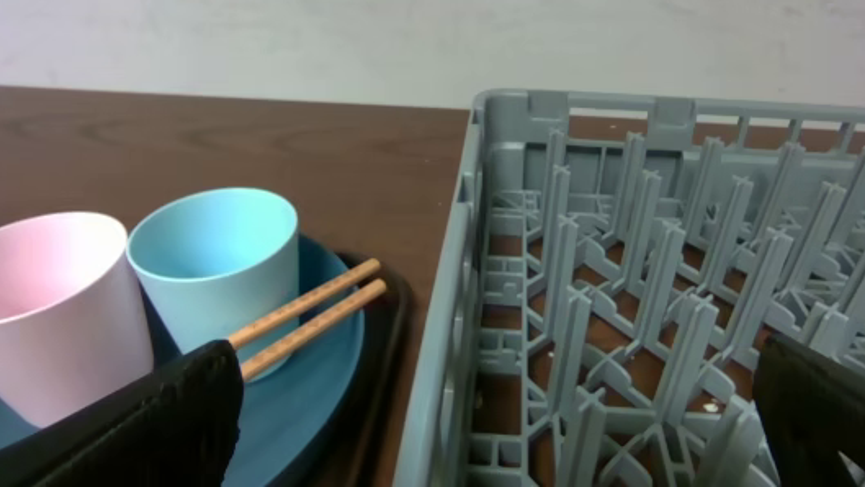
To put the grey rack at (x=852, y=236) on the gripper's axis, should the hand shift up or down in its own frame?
Down

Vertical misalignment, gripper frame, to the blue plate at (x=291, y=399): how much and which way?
Down 142mm

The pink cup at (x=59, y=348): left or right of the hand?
Left

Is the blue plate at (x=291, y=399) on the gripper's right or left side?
Left

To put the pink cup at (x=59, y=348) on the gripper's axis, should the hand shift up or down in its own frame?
Down

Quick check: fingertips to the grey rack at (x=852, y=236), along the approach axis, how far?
About 272mm

